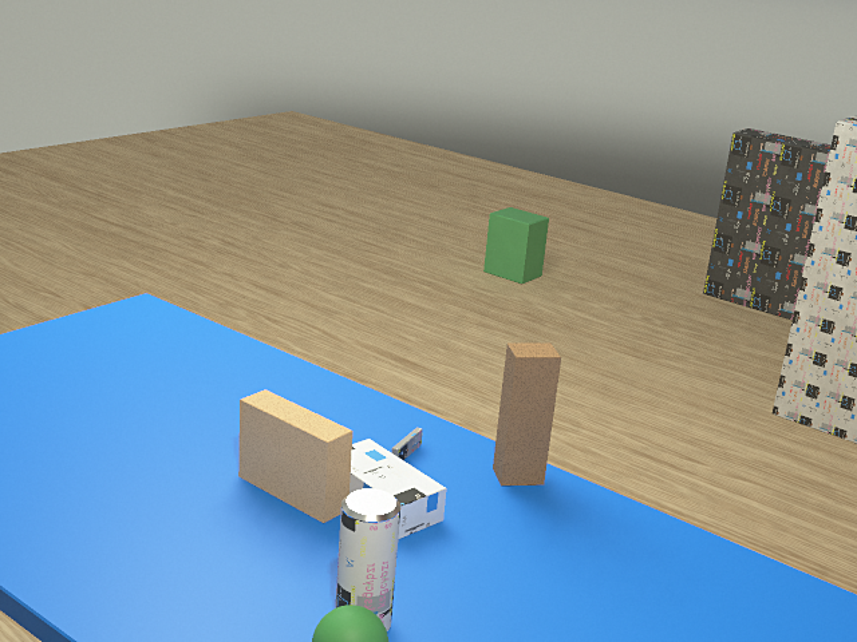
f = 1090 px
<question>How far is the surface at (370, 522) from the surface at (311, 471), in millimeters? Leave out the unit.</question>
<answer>231</answer>
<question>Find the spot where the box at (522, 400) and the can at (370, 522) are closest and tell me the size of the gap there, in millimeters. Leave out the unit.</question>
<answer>284</answer>
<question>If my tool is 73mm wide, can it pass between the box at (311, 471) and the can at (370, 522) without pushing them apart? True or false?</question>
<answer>True</answer>
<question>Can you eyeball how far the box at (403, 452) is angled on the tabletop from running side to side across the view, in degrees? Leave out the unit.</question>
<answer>63</answer>
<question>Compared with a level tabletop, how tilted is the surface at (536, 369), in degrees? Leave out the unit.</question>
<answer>90</answer>
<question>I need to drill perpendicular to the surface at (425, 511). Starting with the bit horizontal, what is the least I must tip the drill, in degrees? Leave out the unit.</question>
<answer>0</answer>
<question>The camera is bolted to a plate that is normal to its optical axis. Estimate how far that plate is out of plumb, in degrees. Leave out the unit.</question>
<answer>22</answer>
